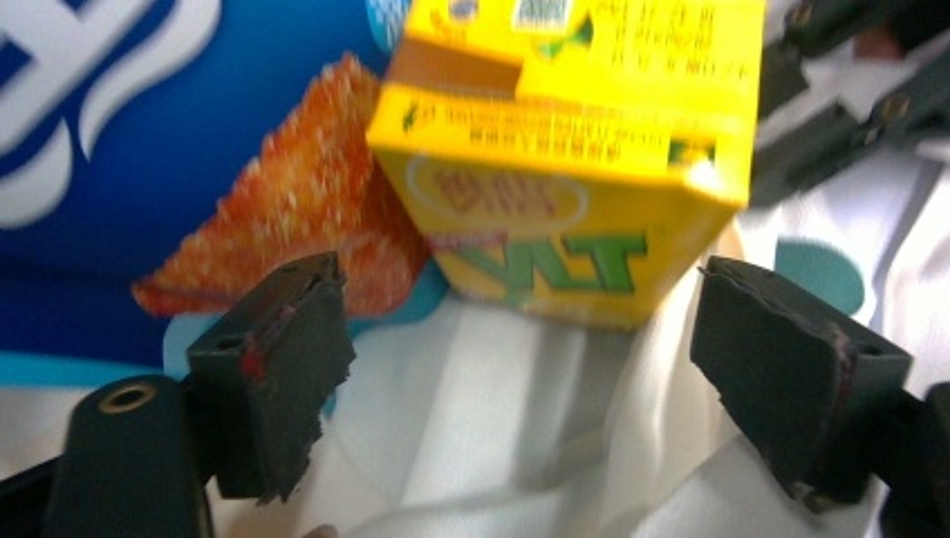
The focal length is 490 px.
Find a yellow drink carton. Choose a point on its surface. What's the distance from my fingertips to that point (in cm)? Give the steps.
Where the fingertips would meet: at (519, 297), depth ≈ 11.2 cm
Yellow drink carton: at (563, 128), depth ≈ 7.9 cm
Ahead = object depth - fingertip depth = 7.9 - 11.2 = -3.3 cm
Right of the fingertips ≈ 0.4 cm
Down from the fingertips ≈ -2.9 cm
Total distance = √(ahead² + right² + down²) = √((-3.3)² + 0.4² + (-2.9)²) = 4.4 cm
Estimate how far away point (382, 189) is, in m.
0.12
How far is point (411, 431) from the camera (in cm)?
16.8
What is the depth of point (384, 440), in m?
0.17
